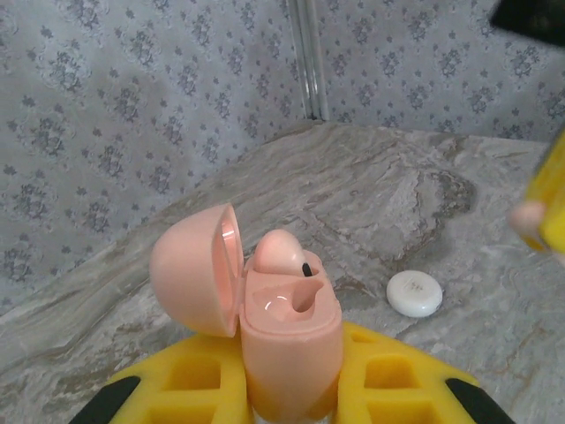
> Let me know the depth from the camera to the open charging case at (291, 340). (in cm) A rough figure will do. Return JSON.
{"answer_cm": 6}
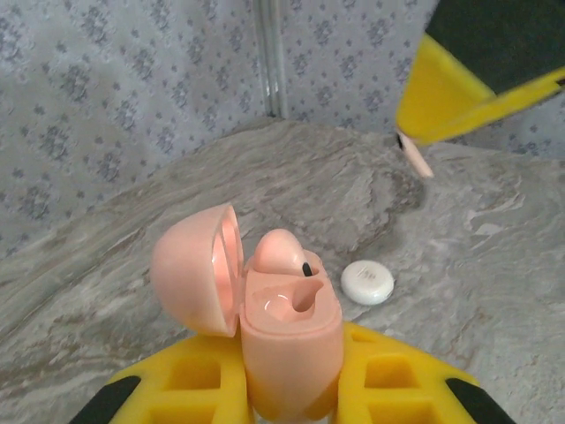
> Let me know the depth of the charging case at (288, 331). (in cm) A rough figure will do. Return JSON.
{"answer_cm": 6}
